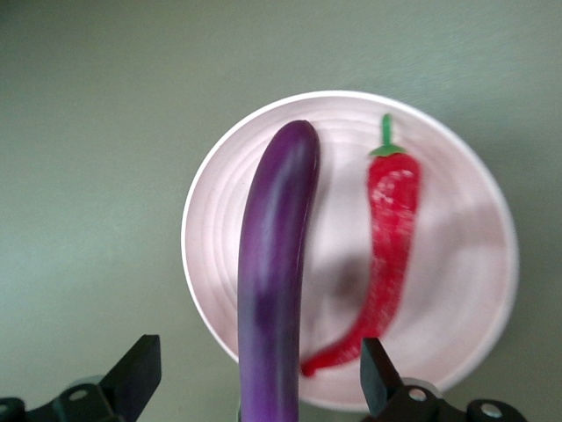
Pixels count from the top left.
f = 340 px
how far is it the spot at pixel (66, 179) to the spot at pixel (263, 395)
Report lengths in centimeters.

23.3

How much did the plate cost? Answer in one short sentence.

The photo can't tell us what the plate cost.

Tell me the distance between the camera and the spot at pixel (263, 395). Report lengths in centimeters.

19.5

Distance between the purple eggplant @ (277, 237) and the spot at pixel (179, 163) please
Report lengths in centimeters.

10.6

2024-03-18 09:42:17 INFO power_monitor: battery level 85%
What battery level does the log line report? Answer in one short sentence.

The log line reports a battery level of 85%.

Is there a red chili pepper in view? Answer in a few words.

Yes, there is.

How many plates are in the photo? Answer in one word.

One

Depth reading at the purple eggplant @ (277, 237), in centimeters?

18.9

